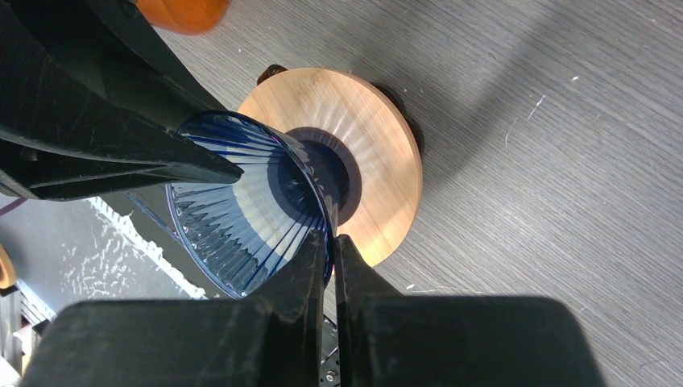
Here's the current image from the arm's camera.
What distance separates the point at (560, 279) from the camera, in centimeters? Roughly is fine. About 25 cm.
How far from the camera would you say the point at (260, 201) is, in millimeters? Roughly 197 mm.
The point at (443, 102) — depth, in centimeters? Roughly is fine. I'd estimate 24 cm.
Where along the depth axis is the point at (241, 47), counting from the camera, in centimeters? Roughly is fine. Somewhere near 30 cm.
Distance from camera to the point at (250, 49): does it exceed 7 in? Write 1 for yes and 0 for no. 1
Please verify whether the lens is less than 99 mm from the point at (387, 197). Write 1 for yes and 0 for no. 0
